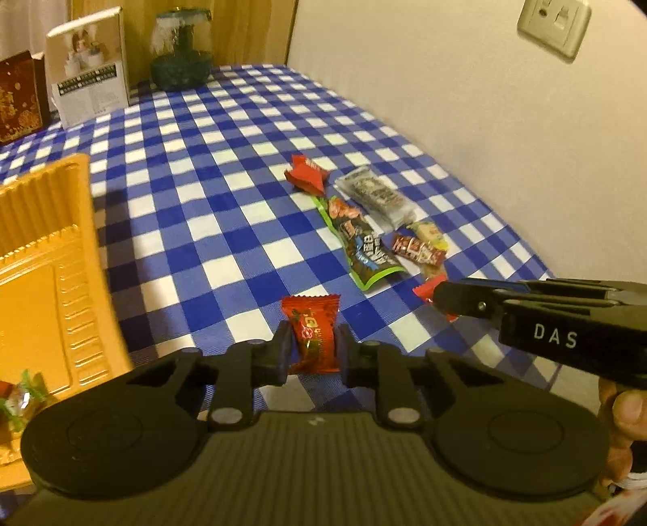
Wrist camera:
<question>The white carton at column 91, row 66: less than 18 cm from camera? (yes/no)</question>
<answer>no</answer>
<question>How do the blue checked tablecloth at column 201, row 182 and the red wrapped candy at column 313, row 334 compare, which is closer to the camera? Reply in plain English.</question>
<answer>The red wrapped candy, by the look of it.</answer>
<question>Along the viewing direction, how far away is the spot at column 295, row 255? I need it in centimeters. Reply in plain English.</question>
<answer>Depth: 25.9 cm.</answer>
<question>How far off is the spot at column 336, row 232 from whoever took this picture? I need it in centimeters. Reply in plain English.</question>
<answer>Maybe 28.0 cm.</answer>
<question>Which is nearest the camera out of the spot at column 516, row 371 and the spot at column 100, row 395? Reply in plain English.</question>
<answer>Should be the spot at column 100, row 395.</answer>
